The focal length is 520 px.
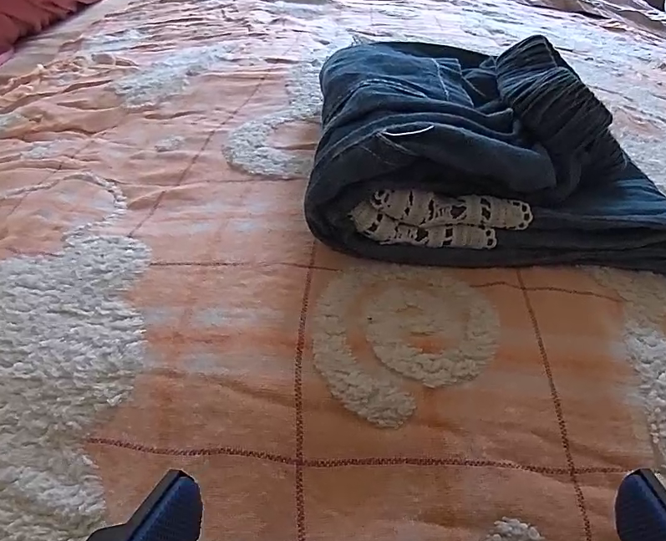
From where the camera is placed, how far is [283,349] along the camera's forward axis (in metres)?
0.16

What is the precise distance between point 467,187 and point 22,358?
172 millimetres

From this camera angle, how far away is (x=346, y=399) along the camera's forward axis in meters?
0.15

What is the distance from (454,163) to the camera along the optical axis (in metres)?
0.17

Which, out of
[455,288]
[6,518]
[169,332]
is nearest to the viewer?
[6,518]

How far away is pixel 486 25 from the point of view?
1.918 ft

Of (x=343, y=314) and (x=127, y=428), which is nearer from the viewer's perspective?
(x=127, y=428)

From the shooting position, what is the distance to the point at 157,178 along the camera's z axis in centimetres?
25.6

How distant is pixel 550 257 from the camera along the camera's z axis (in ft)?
0.64

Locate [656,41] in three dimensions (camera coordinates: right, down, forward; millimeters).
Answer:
(542, -427, 710)

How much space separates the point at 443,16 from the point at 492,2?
0.22 metres

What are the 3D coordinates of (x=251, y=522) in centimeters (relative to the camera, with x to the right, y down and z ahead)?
(-2.3, 6.5, 12.4)

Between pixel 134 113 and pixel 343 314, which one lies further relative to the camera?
pixel 134 113

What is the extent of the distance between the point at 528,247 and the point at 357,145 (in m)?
0.08

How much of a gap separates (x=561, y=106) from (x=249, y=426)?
0.17 meters

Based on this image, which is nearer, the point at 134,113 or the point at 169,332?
the point at 169,332

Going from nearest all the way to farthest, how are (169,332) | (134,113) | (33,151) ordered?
(169,332) → (33,151) → (134,113)

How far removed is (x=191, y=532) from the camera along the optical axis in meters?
0.10

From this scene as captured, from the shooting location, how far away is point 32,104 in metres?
0.36

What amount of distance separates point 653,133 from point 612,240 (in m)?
0.23

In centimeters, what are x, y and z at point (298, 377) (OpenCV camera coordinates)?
(-1.1, 3.2, 15.2)

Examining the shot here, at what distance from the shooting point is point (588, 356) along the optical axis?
6.25 inches

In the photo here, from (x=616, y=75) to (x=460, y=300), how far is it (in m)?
0.46
